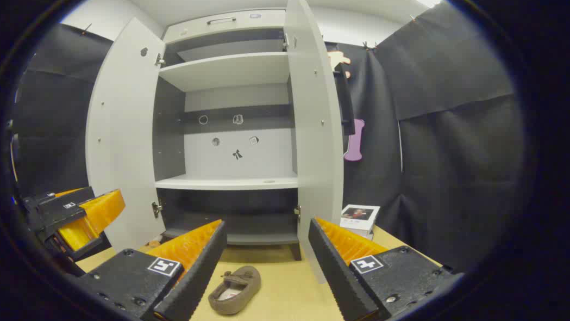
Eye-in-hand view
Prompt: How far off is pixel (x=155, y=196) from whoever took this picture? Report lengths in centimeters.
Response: 43.8 cm

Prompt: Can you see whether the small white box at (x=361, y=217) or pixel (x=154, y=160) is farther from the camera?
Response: the small white box at (x=361, y=217)

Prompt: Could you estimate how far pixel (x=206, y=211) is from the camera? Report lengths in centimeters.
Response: 66.7 cm

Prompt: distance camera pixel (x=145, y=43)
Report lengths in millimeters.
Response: 283 mm

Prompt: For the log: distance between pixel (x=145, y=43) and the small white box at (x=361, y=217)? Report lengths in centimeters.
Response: 110.8 cm

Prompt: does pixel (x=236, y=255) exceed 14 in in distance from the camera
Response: yes

